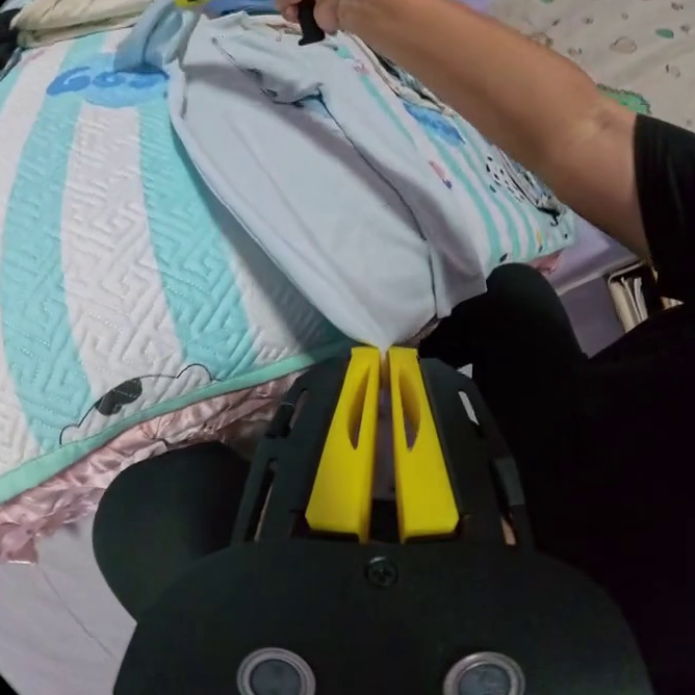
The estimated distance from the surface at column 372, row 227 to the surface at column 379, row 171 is 13.4 cm.
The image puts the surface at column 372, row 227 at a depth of 39.0 cm.
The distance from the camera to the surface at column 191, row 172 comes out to 26.7 cm.
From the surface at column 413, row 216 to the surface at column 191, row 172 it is 33.4 cm.
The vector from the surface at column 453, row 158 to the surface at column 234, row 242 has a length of 65.7 cm.
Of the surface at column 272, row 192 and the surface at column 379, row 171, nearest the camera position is the surface at column 272, row 192.
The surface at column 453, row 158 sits 63.9 cm from the camera.
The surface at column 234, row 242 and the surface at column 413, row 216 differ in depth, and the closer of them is the surface at column 234, row 242.
